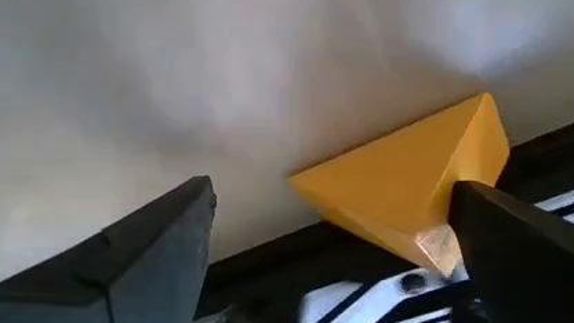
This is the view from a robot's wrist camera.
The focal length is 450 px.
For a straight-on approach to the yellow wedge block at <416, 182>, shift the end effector 1.9 cm right and 0.3 cm up.
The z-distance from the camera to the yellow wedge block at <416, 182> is 11.0 cm.
